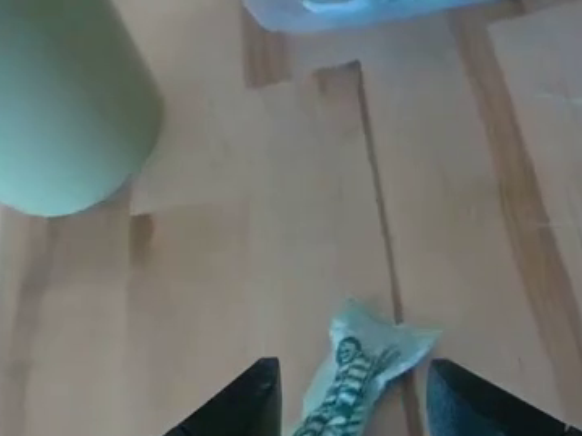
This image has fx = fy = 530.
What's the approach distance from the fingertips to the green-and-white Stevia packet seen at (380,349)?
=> Approx. 0.023 meters
